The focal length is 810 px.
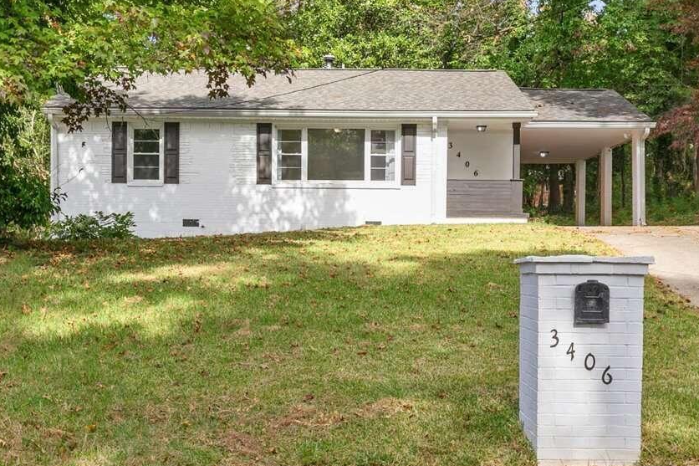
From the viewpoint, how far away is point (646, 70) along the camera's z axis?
30.0 metres

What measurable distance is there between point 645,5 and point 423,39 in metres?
7.30

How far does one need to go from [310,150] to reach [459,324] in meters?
11.4

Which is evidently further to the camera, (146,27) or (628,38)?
(628,38)

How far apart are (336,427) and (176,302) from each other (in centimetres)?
415

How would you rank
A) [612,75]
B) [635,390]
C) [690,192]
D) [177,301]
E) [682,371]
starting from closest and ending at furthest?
[635,390] < [682,371] < [177,301] < [612,75] < [690,192]

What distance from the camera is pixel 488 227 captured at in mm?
17302

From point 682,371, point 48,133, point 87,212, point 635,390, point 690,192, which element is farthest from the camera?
point 690,192

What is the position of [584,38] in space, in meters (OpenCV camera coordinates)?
(8.06, -6.69, 28.28)

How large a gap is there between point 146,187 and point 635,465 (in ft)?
50.6

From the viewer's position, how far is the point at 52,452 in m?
5.42

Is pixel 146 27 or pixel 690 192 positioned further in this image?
pixel 690 192

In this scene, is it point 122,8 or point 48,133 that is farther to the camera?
point 48,133

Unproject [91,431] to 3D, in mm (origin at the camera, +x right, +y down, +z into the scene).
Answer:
(-1859, 1428, 5743)

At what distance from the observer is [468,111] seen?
62.4 feet

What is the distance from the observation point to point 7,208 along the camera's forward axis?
41.3ft

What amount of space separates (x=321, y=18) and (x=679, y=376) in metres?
23.1

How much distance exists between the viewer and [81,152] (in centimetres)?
1894

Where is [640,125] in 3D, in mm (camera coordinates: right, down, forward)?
(7209, -2645, 20362)

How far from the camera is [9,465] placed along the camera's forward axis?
525cm

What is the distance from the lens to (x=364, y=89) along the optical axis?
2069 cm

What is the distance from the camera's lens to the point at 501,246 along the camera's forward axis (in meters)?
14.0

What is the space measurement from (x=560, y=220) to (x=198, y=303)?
26757mm
